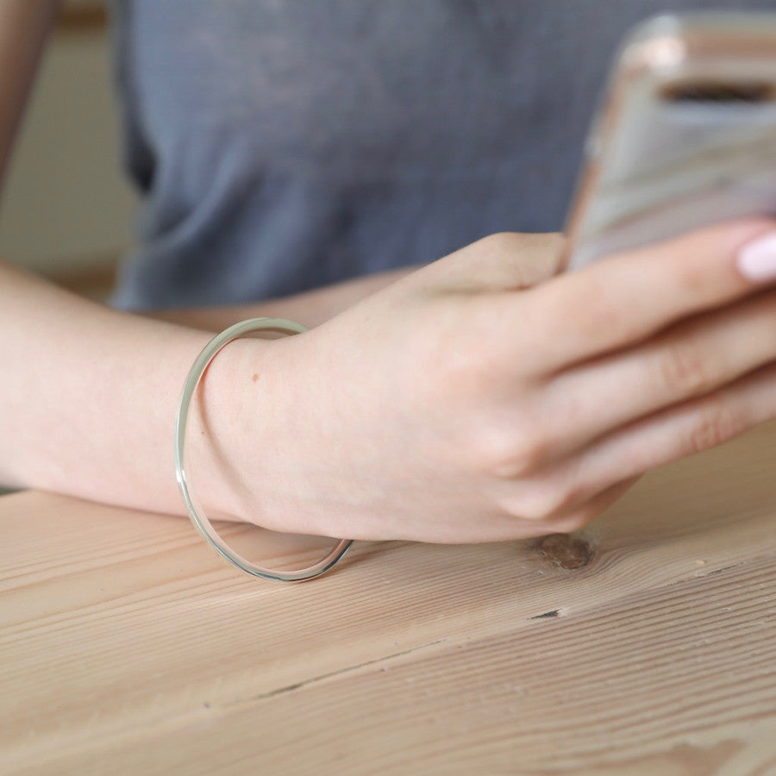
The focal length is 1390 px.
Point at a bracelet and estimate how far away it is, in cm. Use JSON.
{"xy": [180, 455], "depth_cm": 36.1}
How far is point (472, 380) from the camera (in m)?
0.305
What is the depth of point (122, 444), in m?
0.388
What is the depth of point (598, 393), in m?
0.303
